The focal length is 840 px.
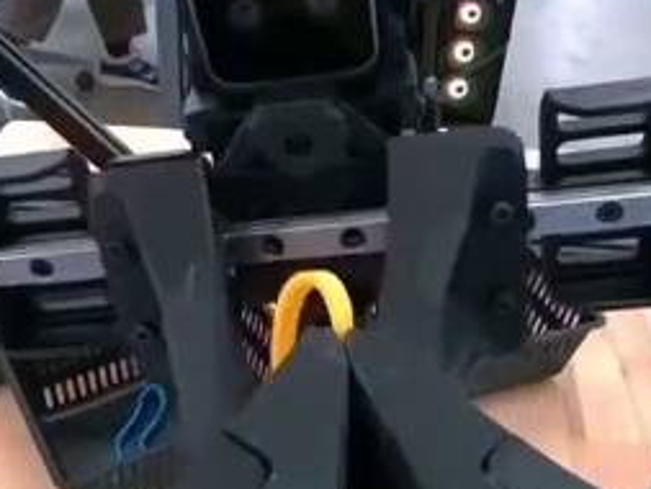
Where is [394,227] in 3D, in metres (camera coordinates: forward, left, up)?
(0.176, -0.014, 0.004)

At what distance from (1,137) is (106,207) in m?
0.65

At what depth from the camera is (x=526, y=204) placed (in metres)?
0.19

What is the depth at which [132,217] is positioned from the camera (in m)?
0.18

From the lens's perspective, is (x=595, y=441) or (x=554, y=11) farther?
(x=554, y=11)

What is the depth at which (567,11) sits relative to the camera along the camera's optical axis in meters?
3.56

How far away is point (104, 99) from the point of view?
2.52 metres

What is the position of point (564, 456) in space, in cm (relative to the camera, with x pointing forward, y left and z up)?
(49.6, -13.7, -12.2)

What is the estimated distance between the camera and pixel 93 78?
8.573 ft

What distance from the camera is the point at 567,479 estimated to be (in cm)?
6.9

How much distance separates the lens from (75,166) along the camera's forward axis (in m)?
0.21

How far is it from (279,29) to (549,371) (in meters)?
0.39

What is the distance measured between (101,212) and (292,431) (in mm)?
127

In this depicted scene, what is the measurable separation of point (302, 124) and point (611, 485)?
1.176ft

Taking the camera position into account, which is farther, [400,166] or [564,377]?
[564,377]

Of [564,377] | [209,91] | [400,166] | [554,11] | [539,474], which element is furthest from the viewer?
[554,11]

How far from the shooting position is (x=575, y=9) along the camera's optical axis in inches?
141.45
